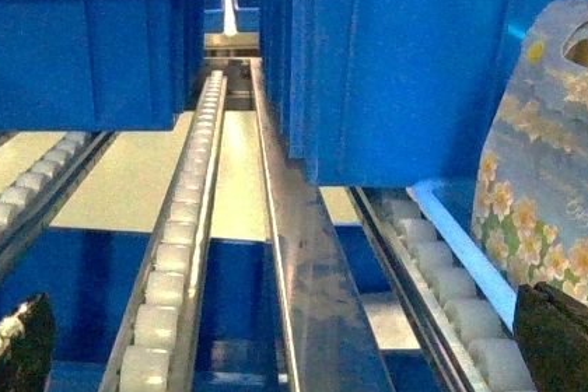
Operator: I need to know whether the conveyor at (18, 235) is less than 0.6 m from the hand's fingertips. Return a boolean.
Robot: true
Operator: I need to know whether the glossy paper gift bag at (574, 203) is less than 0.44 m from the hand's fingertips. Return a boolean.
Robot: true
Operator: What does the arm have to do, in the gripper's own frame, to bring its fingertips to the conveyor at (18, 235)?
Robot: left by 0.184 m / down by 0.199 m / forward by 0.295 m
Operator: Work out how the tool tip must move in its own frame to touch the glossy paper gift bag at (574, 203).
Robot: right by 0.142 m / down by 0.066 m / forward by 0.135 m
